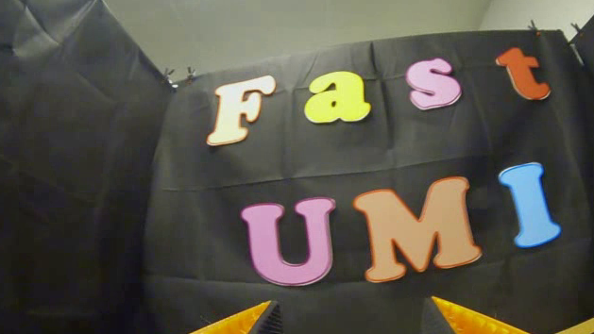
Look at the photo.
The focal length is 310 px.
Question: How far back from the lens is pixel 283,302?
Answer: 0.794 meters or so.

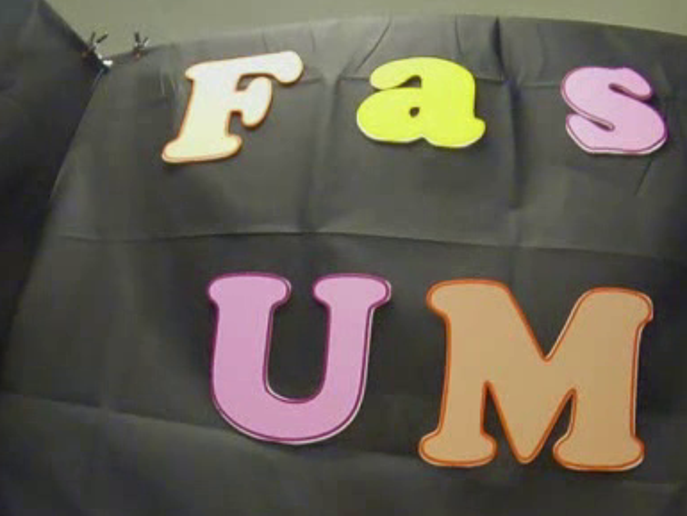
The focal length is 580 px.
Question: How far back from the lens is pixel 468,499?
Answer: 0.707 meters or so.

